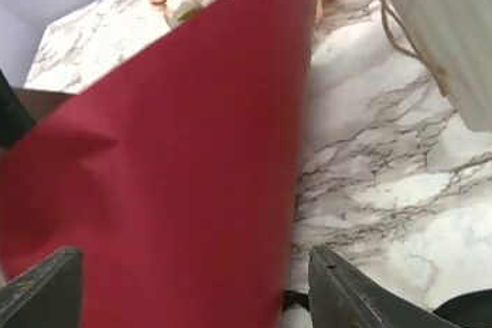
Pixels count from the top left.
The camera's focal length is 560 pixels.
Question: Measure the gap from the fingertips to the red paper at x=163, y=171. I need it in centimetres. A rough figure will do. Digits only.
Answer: 18

